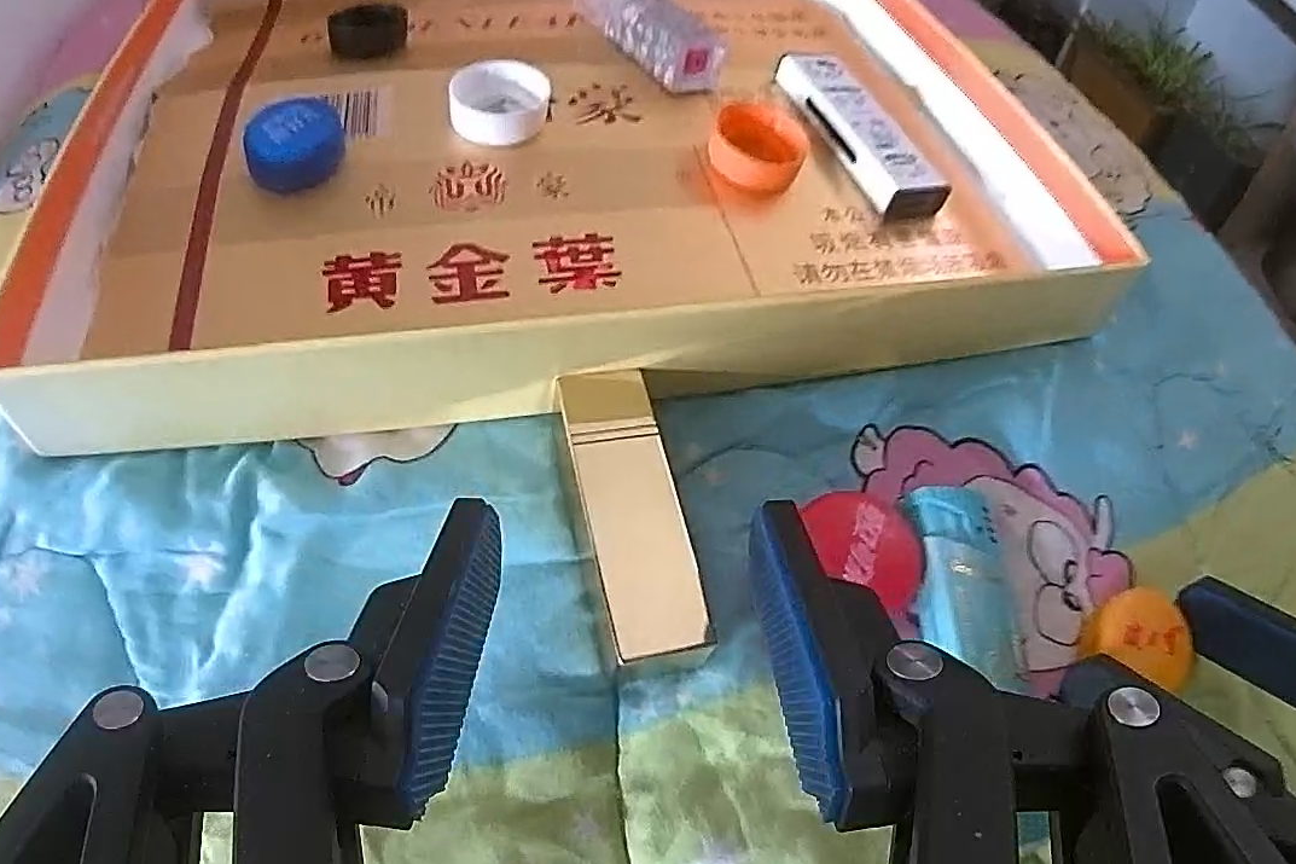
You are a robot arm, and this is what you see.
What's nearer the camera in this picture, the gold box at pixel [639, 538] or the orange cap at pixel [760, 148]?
The gold box is in front.

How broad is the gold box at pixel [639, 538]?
Maybe 1.9 centimetres.

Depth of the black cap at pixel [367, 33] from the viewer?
I'd say 23.8 centimetres.

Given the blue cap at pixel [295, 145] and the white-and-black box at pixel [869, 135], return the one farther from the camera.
The white-and-black box, I'd say.

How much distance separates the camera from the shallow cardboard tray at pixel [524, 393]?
It's roughly 15.2 centimetres from the lens.

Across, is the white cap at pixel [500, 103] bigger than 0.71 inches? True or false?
True

